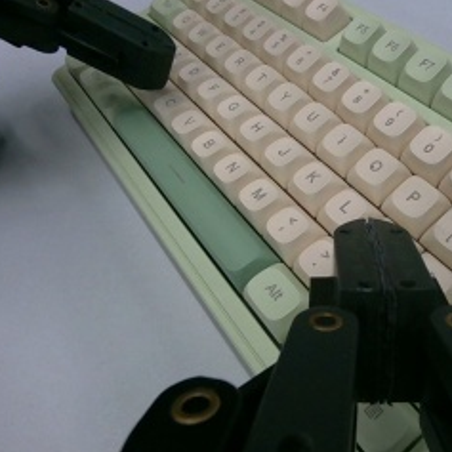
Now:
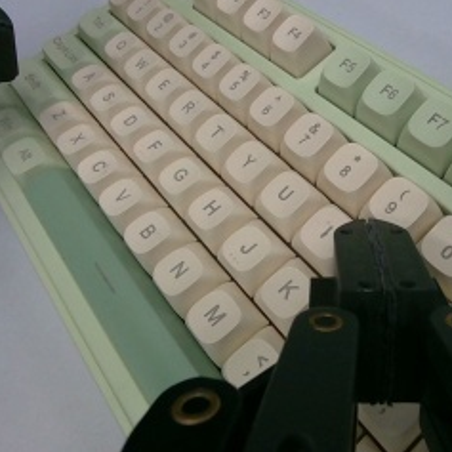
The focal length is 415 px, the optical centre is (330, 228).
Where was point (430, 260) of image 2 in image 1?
[416, 154]
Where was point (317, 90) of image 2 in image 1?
[338, 50]
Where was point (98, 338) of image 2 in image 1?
[169, 216]
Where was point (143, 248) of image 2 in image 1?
[205, 154]
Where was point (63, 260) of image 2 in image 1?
[142, 167]
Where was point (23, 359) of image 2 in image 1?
[104, 247]
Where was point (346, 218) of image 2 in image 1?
[356, 131]
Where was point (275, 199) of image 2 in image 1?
[304, 120]
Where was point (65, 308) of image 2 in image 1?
[144, 199]
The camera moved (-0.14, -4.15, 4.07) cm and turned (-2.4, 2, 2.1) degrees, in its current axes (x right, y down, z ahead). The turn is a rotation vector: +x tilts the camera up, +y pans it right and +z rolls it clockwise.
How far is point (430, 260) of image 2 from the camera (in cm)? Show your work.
Match in image 1: (416, 154)
Lens distortion: small
Corrected for the turn = (416, 154) rotated by (2.4, -2, -2.1) degrees = (399, 134)
Shift in y = 134 - 260 = -126 px
Pixels from centre = 134 - 228 = -94 px
Depth = (focal length * move down - pixels from centre * move ahead) / shift = (415 * (-4.15) - (-94) * 4.07) / (-126) = (-1722.25 - (-382.58)) / (-126) = -1339.67 / (-126) = 10.6 cm
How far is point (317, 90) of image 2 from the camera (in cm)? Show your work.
Match in image 1: (338, 50)
Lens distortion: small
Corrected for the turn = (338, 50) rotated by (2.4, -2, -2.1) degrees = (317, 29)
Shift in y = 29 - 90 = -61 px
Pixels from centre = 29 - 228 = -199 px
Depth = (focal length * move down - pixels from centre * move ahead) / shift = (415 * (-4.15) - (-199) * 4.07) / (-61) = (-1722.25 - (-809.93)) / (-61) = -912.32 / (-61) = 15.0 cm
